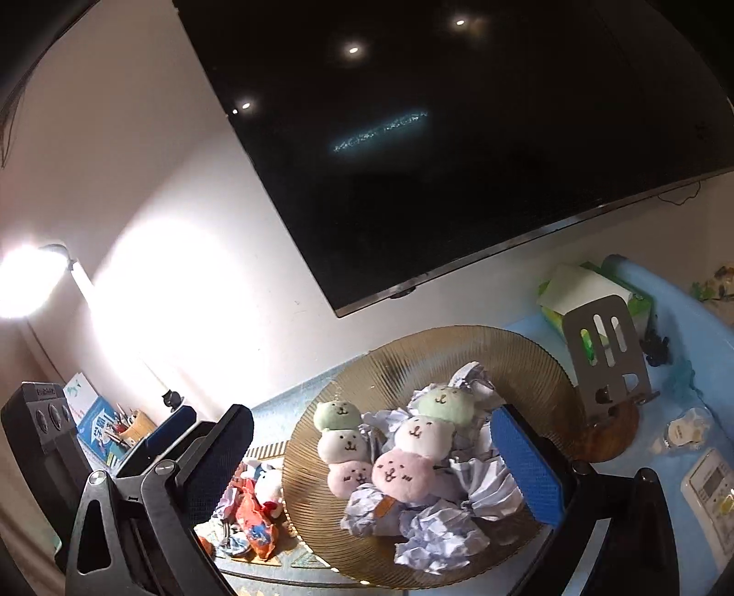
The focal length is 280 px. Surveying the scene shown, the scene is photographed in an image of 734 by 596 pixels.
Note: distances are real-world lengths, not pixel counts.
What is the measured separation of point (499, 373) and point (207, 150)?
0.422 metres

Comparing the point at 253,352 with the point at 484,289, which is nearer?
the point at 484,289

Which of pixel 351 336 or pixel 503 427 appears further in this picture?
pixel 351 336

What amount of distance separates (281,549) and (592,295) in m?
0.432

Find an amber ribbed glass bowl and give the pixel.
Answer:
(504,348)

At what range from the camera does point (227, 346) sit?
1.350ft

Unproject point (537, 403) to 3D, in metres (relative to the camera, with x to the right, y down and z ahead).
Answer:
(0.133, 0.062, 0.191)

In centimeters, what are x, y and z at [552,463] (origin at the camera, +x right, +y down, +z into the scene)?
(5.2, 4.0, 6.2)

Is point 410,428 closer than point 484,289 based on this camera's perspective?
Yes

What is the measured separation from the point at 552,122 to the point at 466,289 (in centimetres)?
23.7

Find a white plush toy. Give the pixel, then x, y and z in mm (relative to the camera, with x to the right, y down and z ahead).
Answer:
(269,486), at (-113, 179, 265)

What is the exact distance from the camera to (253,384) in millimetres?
448

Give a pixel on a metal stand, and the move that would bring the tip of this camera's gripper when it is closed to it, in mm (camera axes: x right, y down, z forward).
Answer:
(605,358), offset (179, -11, 32)

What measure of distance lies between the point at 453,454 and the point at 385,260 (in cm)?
16.6

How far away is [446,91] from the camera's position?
154mm

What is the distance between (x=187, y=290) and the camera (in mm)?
363

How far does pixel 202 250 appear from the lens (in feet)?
1.095

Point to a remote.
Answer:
(710,491)

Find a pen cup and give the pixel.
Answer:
(133, 426)

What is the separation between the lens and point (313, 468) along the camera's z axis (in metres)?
0.249

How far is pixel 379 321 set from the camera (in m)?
0.383

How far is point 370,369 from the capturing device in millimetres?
332
